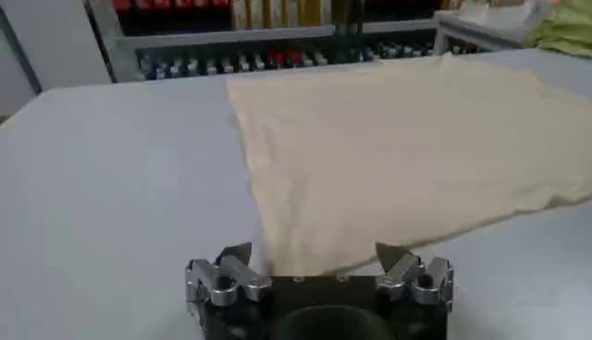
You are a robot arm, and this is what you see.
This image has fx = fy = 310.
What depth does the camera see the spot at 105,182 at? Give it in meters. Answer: 0.328 meters
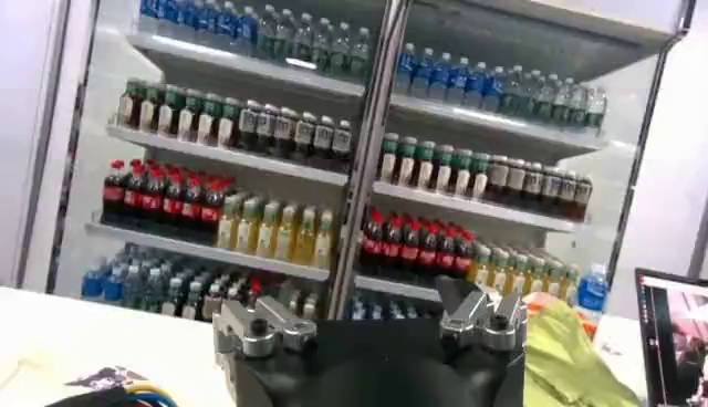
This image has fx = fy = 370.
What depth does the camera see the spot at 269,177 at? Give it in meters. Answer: 1.661 meters
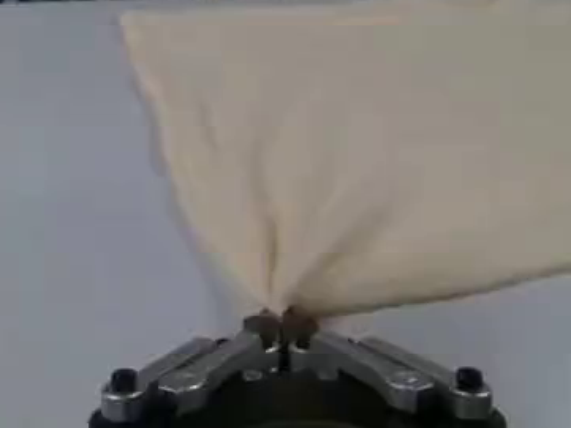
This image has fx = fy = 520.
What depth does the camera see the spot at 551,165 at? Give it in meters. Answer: 0.367 meters
